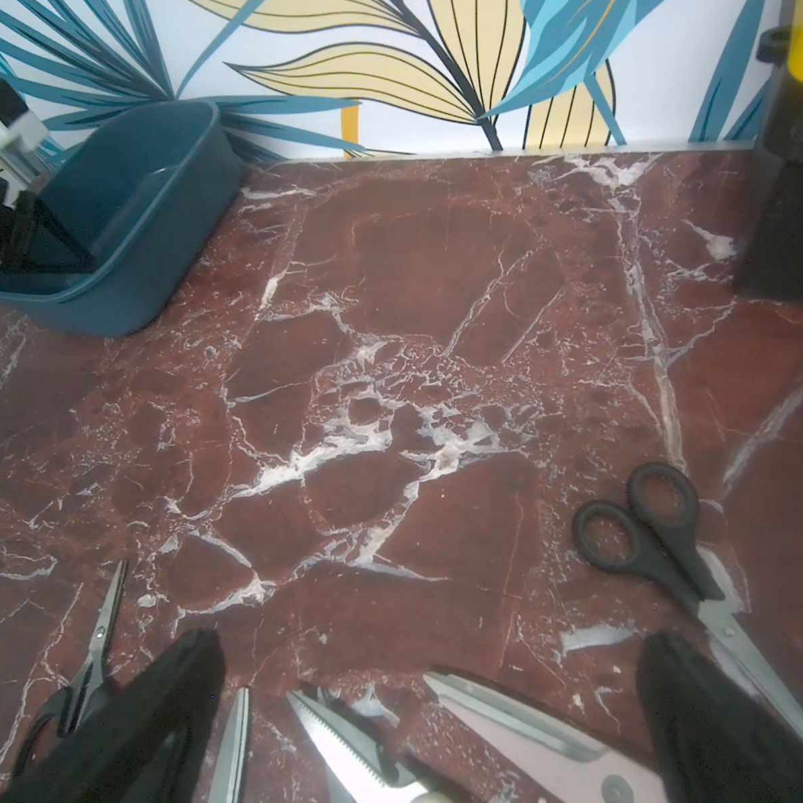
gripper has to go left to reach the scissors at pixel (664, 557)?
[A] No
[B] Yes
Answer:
[A] No
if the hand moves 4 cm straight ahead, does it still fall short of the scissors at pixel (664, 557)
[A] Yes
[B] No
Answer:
[A] Yes
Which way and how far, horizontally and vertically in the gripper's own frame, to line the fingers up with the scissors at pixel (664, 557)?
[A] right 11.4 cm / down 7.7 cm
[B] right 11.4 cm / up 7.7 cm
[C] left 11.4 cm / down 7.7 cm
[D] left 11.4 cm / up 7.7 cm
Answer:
[A] right 11.4 cm / down 7.7 cm
